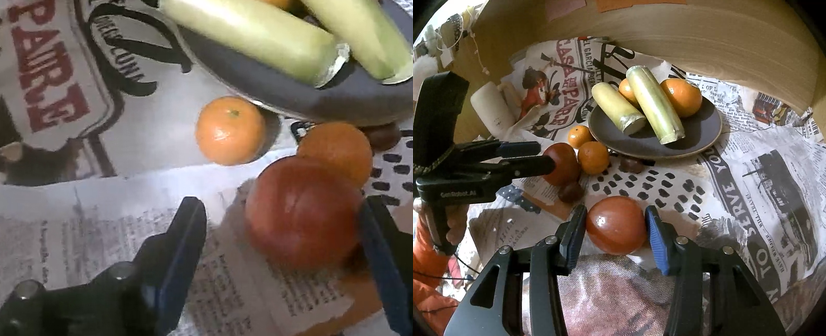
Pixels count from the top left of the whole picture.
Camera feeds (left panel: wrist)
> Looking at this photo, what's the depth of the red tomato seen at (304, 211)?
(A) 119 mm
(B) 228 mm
A
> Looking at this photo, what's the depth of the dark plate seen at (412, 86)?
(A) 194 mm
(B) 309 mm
A
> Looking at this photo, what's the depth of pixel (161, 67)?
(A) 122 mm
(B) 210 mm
B
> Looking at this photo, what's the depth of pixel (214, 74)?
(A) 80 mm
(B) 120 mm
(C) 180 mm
C
